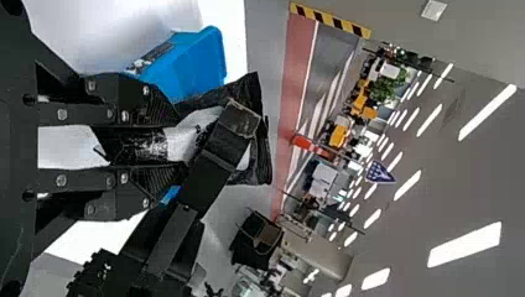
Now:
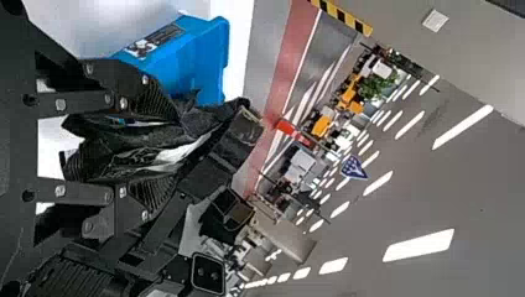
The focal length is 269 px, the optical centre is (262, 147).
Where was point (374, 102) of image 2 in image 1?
[388, 104]
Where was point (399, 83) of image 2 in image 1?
[410, 81]
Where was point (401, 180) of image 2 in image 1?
[432, 178]
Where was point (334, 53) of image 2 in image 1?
[338, 62]
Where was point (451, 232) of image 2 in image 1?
[498, 225]
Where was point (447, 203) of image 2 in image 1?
[487, 195]
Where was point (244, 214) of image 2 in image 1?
[273, 236]
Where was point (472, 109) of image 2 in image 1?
[495, 92]
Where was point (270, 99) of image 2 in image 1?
[282, 115]
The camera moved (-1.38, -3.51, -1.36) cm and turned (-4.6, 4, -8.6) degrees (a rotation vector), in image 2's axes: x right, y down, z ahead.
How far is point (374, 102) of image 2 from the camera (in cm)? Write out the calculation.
Same point in image 1: (388, 104)
Lens distortion: small
Corrected for the turn = (388, 104) rotated by (4.6, -4, 8.6) degrees = (374, 101)
Disparity in y = 101 − 102 = -1 px, too small to triangulate
Depth ≈ 975.4 cm
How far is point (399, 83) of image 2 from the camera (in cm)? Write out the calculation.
Same point in image 1: (410, 81)
Lens distortion: small
Corrected for the turn = (410, 81) rotated by (4.6, -4, 8.6) degrees = (399, 82)
Disparity in y = 82 − 83 = -1 px, too small to triangulate
Depth ≈ 947.2 cm
